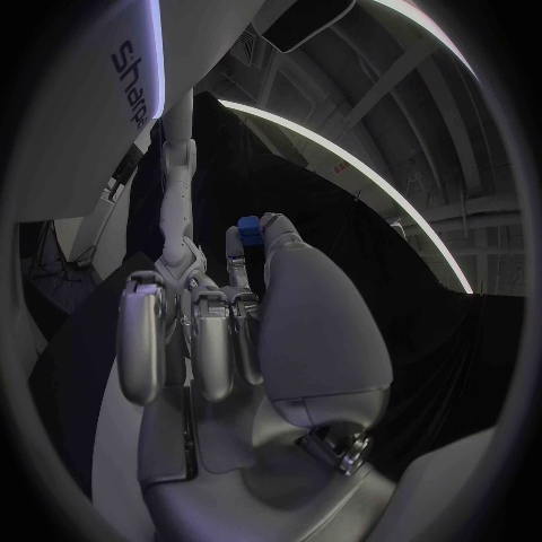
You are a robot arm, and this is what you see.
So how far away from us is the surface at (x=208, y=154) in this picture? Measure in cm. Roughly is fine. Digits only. 105
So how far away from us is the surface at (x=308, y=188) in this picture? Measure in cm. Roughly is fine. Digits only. 109
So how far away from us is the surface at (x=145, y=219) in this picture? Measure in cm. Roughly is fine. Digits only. 93
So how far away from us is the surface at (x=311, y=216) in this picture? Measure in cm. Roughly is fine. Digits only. 105
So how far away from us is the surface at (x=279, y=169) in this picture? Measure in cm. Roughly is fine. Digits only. 113
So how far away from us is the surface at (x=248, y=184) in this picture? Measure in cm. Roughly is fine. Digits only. 107
